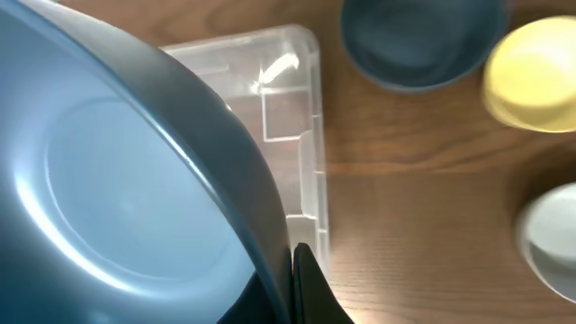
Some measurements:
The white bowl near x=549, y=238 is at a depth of 32.0 cm.
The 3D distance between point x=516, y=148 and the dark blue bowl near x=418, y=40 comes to 17.3 cm.
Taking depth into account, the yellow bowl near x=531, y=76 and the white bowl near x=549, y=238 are 18.4 cm apart.
